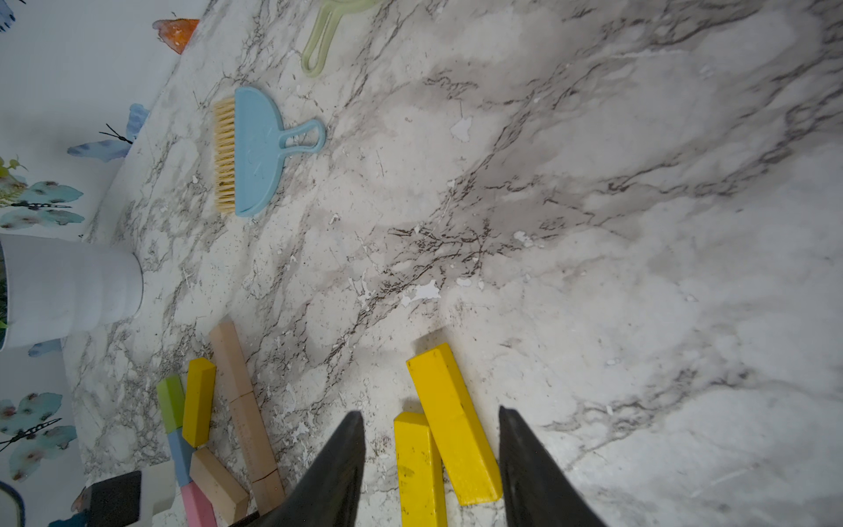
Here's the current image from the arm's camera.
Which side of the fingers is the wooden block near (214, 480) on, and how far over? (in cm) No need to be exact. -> left 23 cm
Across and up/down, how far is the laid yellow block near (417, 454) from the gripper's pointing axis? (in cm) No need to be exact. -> left 1 cm / down 11 cm
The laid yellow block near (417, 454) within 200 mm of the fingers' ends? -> yes
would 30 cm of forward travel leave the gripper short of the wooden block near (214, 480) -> no
